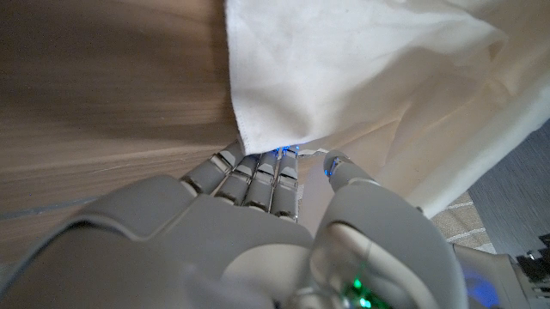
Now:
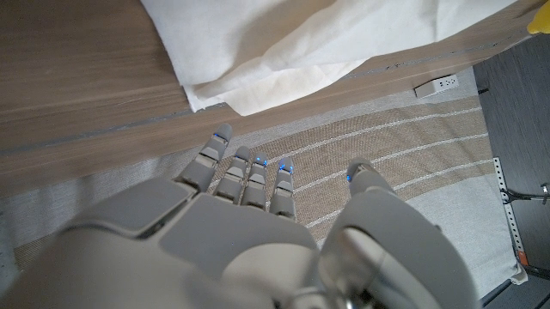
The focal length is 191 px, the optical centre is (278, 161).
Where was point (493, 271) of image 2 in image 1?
out of view
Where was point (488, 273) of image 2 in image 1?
out of view
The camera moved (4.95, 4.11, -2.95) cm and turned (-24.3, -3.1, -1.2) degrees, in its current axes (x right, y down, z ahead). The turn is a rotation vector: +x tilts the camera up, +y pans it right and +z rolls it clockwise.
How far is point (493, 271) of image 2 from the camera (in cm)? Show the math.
Match in image 1: out of view, so can't triangulate
Depth ≈ 78.4 cm
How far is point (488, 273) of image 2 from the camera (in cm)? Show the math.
Match in image 1: out of view, so can't triangulate
Depth ≈ 77.6 cm
